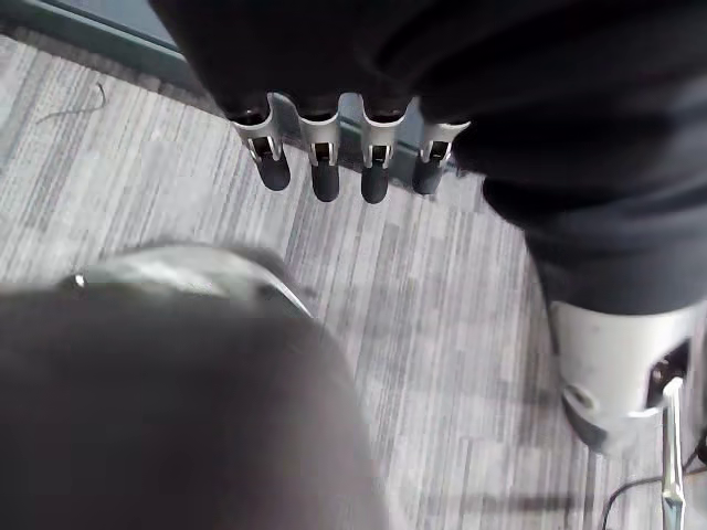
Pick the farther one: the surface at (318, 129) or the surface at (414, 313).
surface at (414, 313)
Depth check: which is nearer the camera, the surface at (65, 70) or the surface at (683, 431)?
surface at (65, 70)
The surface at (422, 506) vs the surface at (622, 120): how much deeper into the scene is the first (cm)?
54.8
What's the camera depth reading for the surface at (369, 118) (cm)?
12.1
